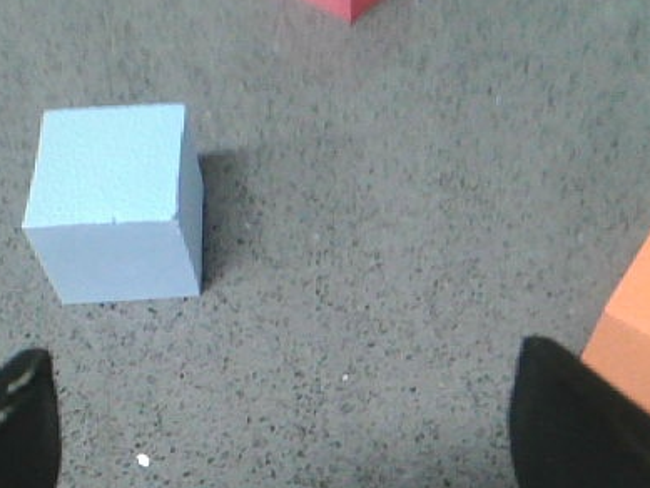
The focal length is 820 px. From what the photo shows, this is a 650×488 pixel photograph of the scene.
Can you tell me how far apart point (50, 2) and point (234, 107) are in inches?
5.57

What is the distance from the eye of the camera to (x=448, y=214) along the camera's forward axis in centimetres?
37.4

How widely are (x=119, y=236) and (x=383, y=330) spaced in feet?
0.374

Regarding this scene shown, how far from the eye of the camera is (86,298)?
0.351 meters

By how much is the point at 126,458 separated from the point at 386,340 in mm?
112

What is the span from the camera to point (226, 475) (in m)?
0.313

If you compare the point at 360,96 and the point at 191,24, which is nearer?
the point at 360,96

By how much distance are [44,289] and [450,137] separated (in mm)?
201

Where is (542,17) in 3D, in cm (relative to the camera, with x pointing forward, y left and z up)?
(44.2, -11.6, 12.2)

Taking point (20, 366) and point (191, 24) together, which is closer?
point (20, 366)

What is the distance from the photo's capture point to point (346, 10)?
0.439 metres

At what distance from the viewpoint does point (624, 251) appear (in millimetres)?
361

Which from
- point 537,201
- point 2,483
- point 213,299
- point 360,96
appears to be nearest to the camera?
point 2,483

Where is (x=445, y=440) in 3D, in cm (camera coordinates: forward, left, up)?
(31.8, -4.5, -7.3)

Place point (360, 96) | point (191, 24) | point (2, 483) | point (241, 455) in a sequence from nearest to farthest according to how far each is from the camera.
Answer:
1. point (2, 483)
2. point (241, 455)
3. point (360, 96)
4. point (191, 24)

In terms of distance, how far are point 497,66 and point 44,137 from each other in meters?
0.229

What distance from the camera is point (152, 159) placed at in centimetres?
31.9

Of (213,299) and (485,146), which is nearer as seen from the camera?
(213,299)

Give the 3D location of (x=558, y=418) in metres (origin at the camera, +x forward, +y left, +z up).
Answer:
(0.102, -0.028, -0.021)

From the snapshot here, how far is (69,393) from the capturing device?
0.332 meters

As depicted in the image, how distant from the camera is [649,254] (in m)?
0.286

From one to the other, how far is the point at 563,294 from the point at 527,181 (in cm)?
6.0

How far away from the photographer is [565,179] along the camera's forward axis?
38.2 centimetres
